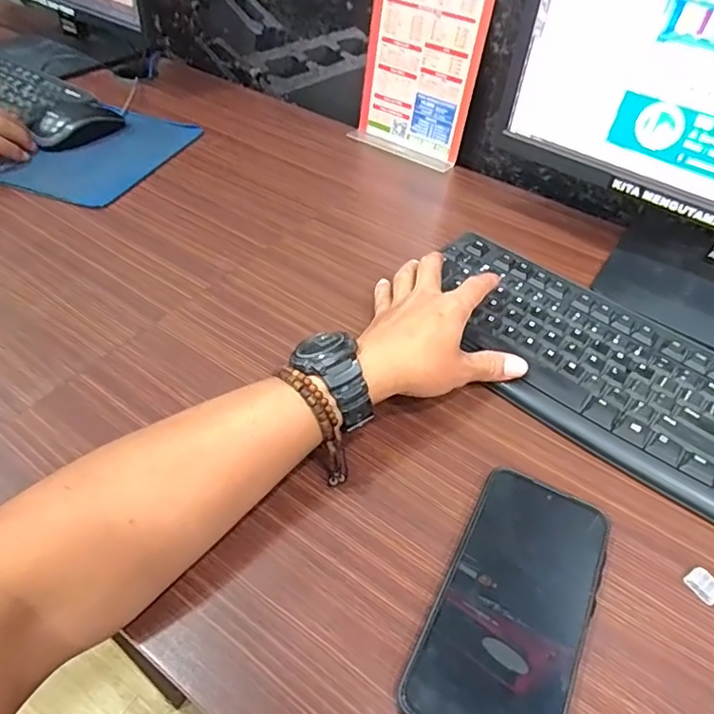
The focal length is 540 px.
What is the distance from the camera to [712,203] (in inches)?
18.15

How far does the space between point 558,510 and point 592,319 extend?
0.19m

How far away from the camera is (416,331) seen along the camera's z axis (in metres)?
0.36

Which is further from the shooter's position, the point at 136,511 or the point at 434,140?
the point at 434,140

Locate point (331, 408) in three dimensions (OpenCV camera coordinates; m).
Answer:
(-0.015, 0.031, 0.327)

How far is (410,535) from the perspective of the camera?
1.140 feet

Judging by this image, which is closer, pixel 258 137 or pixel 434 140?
pixel 434 140

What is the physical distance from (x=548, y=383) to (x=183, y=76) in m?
0.77

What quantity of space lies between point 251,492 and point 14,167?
1.810 feet

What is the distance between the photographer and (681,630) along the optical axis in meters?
0.31

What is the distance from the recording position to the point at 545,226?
626mm

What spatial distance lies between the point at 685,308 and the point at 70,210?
0.63 m

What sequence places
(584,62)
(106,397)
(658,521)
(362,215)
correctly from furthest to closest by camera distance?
(362,215), (584,62), (106,397), (658,521)

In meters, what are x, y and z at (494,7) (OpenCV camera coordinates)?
(0.150, -0.380, 0.577)

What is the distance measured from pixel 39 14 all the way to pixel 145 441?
1213 millimetres

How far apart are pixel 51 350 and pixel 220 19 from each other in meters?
0.64

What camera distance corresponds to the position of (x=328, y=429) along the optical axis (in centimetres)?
32.7

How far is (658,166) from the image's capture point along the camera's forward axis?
47.4 centimetres

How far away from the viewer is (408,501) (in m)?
0.36

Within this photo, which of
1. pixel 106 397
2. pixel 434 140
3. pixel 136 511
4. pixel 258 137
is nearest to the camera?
pixel 136 511

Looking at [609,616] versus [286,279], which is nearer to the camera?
[609,616]

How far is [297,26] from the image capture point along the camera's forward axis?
0.75 meters

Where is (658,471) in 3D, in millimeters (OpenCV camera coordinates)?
(210, 80, 371)
